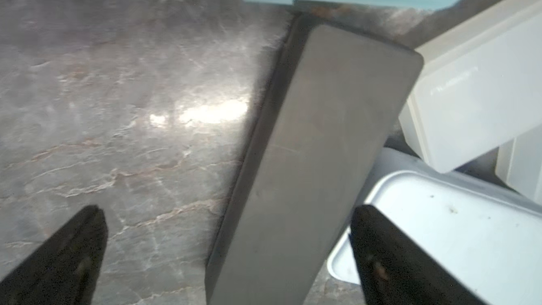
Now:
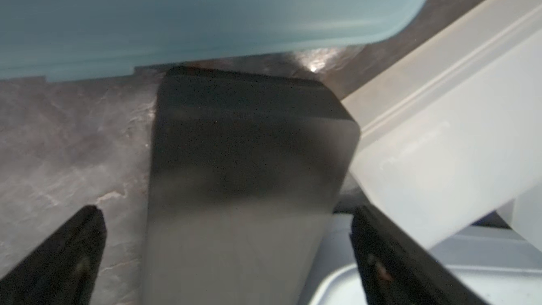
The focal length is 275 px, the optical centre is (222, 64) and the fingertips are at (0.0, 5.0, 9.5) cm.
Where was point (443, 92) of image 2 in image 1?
[476, 46]
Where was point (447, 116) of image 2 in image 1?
[479, 62]
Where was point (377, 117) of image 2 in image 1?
[435, 56]
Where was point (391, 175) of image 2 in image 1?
[437, 100]
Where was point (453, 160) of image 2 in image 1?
[477, 98]
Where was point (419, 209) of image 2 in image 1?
[450, 133]
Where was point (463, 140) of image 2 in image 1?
[485, 84]
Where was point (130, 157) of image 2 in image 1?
[255, 74]
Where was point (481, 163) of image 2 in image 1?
[494, 105]
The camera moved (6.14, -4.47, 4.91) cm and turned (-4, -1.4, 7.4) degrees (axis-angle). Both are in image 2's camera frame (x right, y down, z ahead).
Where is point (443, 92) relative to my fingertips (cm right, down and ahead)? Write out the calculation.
Same point in image 1: (476, 46)
Lens distortion: small
With the camera's turn undone = (476, 46) rotated by (4, 1.4, -7.4) degrees = (486, -8)
Shift in y = -8 - 92 = -100 px
Pixels from centre = -8 - 64 = -72 px
Depth = (focal length * move down - pixels from centre * move ahead) / shift = (275 * (-4.47) - (-72) * 4.91) / (-100) = (-1229.25 - (-353.52)) / (-100) = -875.73 / (-100) = 8.8 cm
Right of the camera = (x - centre x) * depth / focal length = (443 - 222) * 8.8 / 275 = 7.1 cm
Down from the camera = (y - centre y) * depth / focal length = (92 - 64) * 8.8 / 275 = 0.9 cm
From the fingertips = (right, down, depth) - fingertips = (7.1, 0.9, 8.8) - (0.0, 5.0, 9.5) = (7.1, -4.1, -0.7) cm
Between the fingers? no
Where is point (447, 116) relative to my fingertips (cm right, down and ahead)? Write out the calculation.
Same point in image 1: (479, 62)
Lens distortion: small
With the camera's turn undone = (479, 62) rotated by (4, 1.4, -7.4) degrees = (490, 8)
Shift in y = 8 - 116 = -108 px
Pixels from centre = 8 - 64 = -56 px
Depth = (focal length * move down - pixels from centre * move ahead) / shift = (275 * (-4.47) - (-56) * 4.91) / (-108) = (-1229.25 - (-274.96)) / (-108) = -954.29 / (-108) = 8.8 cm
Right of the camera = (x - centre x) * depth / focal length = (447 - 222) * 8.8 / 275 = 7.2 cm
Down from the camera = (y - centre y) * depth / focal length = (116 - 64) * 8.8 / 275 = 1.7 cm
From the fingertips = (right, down, depth) - fingertips = (7.2, 1.7, 8.8) - (0.0, 5.0, 9.5) = (7.2, -3.3, -0.7) cm
Between the fingers? no
